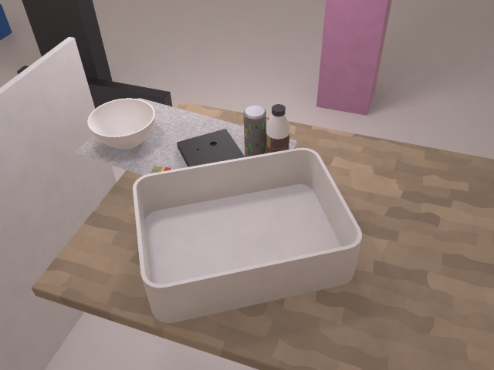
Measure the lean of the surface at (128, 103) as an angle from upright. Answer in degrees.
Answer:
~14 deg
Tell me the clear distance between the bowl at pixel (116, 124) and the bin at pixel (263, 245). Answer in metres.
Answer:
~0.195 m
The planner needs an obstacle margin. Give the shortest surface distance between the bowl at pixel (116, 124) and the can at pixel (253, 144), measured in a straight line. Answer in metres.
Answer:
~0.232 m
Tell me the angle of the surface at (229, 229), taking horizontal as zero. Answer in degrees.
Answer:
~0 deg
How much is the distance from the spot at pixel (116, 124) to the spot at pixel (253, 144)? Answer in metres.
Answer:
~0.391 m
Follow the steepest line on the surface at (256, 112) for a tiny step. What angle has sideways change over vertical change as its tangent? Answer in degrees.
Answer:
~88 deg
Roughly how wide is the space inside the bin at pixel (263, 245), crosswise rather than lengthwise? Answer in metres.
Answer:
~0.274 m
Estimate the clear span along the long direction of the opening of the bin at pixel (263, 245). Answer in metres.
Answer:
~0.380 m
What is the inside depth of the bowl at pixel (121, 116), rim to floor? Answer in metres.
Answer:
~0.072 m
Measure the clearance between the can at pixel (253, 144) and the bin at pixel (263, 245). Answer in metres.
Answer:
~0.099 m
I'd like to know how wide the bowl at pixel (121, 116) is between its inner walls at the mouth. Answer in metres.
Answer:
~0.159 m
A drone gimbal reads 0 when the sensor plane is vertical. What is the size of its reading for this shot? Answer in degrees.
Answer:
~43 deg
